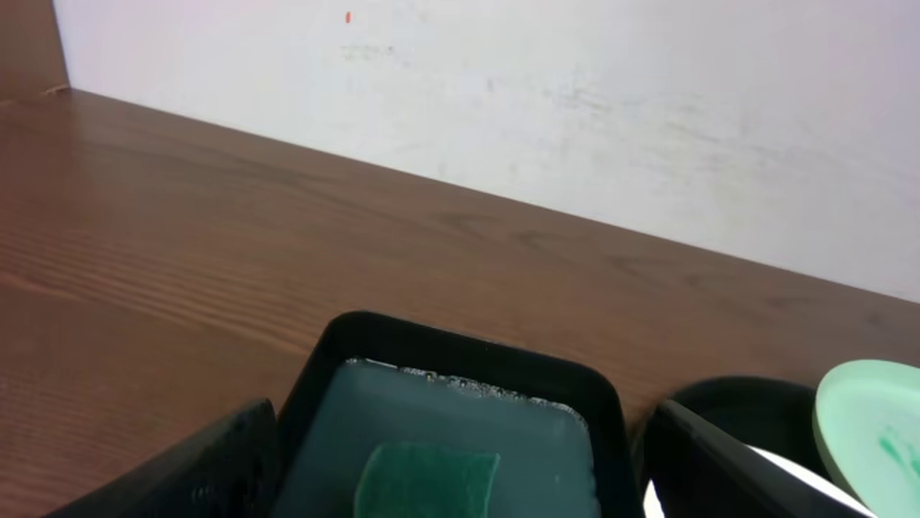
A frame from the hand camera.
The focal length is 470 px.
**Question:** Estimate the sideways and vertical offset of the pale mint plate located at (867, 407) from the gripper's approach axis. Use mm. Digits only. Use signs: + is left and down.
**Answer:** -315, +189

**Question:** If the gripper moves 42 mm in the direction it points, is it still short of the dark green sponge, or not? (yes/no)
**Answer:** yes

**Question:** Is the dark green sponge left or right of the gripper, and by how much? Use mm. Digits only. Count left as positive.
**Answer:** +18

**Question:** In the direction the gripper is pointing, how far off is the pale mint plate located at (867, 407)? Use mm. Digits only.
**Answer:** 203

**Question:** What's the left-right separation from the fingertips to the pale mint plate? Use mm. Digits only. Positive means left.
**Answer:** -315

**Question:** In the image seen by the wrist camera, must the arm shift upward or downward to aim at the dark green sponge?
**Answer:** down

